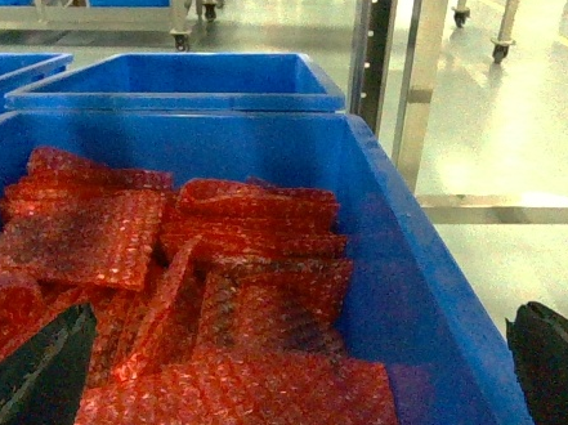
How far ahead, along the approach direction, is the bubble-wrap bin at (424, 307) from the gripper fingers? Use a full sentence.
Looking down the gripper's axis, the fingertips are behind the bubble-wrap bin at (424, 307) by 9.5 cm.
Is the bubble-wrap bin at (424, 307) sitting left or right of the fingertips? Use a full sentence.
Relative to my fingers, the bubble-wrap bin at (424, 307) is on my right.
